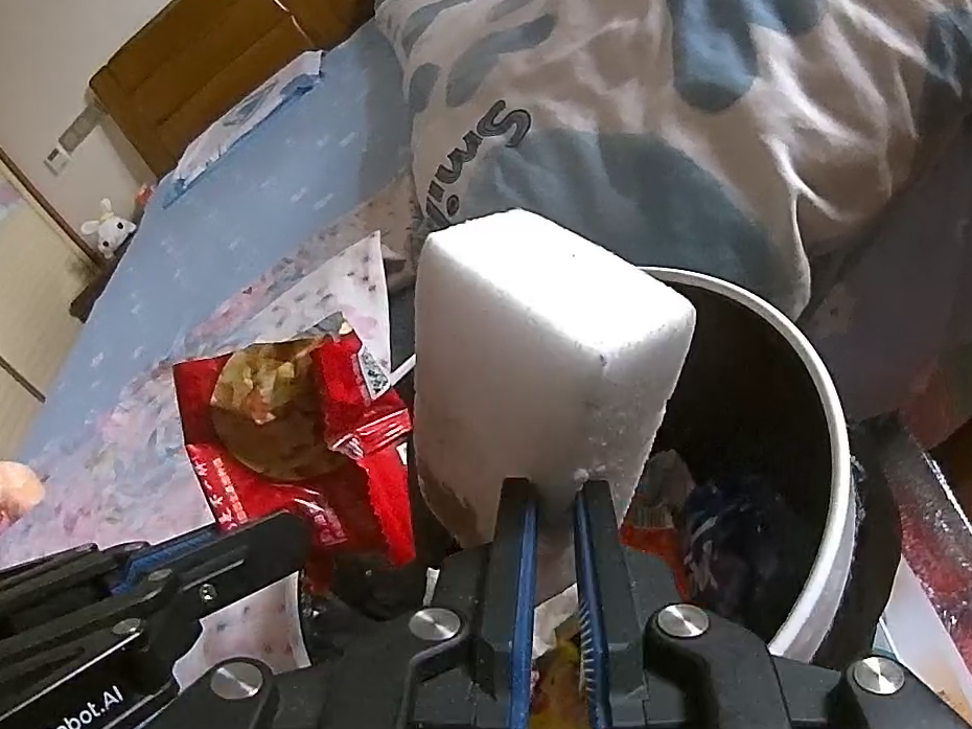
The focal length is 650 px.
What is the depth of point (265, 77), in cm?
207.5
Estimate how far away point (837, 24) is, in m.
0.314
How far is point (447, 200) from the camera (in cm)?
46.5
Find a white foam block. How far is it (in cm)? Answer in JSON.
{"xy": [545, 346], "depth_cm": 10.3}
